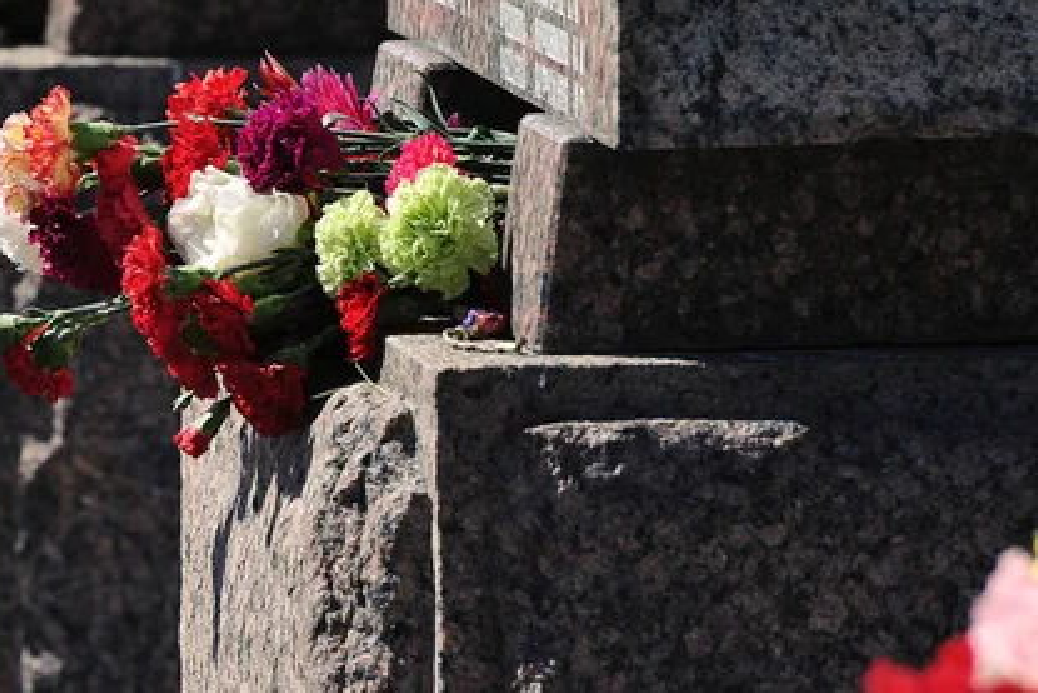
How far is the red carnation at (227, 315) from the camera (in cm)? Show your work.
Edge pixels: (223, 279), (223, 362)
True span ~ 7.4 cm
Span in pixels = 362 - 279 = 83 px
Focal length ~ 4960 px
Distance from the camera = focal length * true span / span in pixels = 4960 * 7.4 / 83 = 442.2 cm
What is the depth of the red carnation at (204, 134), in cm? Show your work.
Edge pixels: (192, 75), (179, 198)
True span ~ 11.7 cm
Span in pixels = sqrt((192 - 179)**2 + (198 - 75)**2) = 124 px
Distance from the camera = focal length * true span / span in pixels = 4960 * 11.7 / 124 = 468.0 cm
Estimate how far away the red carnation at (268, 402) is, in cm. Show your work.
Edge pixels: (223, 385), (304, 385)
True span ~ 7.2 cm
Span in pixels = 304 - 223 = 81 px
Distance from the camera = focal length * true span / span in pixels = 4960 * 7.2 / 81 = 440.9 cm
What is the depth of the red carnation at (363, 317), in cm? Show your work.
Edge pixels: (368, 272), (352, 362)
True span ~ 8.1 cm
Span in pixels = sqrt((368 - 352)**2 + (362 - 272)**2) = 91 px
Distance from the camera = focal length * true span / span in pixels = 4960 * 8.1 / 91 = 441.5 cm
